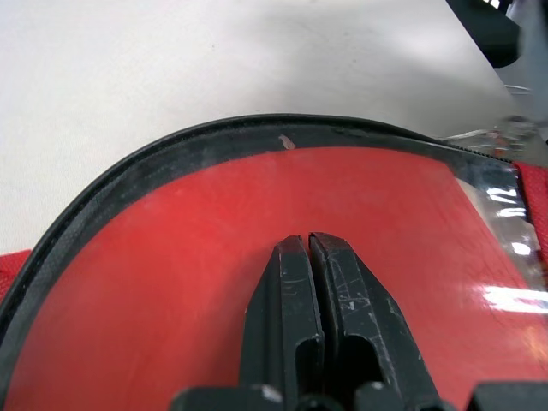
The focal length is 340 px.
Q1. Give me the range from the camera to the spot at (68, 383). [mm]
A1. Estimated at 80 mm.

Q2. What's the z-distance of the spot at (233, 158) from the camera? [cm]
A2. I'd estimate 12.6 cm.

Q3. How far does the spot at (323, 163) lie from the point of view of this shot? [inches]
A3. Maybe 5.0 in.

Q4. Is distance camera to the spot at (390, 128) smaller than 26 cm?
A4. yes

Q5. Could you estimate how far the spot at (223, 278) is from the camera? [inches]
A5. It's roughly 3.8 in from the lens.

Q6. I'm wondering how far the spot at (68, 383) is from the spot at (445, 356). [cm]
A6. Roughly 9.8 cm.

